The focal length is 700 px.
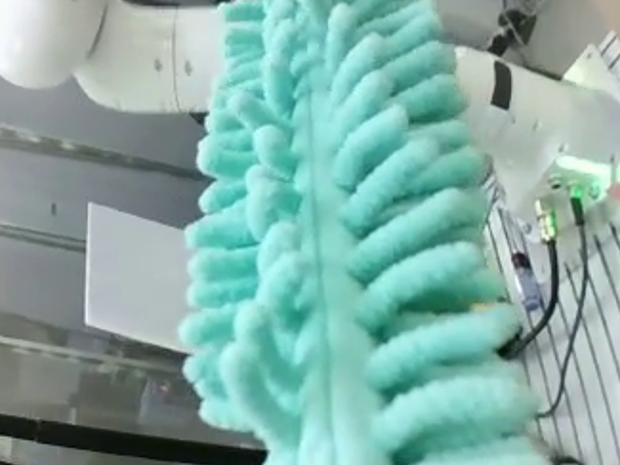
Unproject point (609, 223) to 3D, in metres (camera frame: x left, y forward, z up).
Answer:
(-0.288, 0.628, 0.010)

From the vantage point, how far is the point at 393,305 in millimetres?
111

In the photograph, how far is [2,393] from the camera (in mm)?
2407

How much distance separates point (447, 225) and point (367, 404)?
3.4 cm

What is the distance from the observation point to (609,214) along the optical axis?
630 millimetres

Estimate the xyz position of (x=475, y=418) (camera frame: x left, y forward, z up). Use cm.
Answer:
(-2.5, 9.8, -2.7)

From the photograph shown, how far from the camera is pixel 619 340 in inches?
22.78

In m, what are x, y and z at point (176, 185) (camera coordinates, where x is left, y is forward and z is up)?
(0.602, 3.108, 0.215)

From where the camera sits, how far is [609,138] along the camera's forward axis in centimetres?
60.1

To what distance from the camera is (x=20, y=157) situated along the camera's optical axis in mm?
2859

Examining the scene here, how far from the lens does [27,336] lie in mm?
2533

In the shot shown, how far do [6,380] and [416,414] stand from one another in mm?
2667

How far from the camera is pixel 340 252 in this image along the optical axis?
0.394ft

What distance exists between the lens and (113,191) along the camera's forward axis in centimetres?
296.0
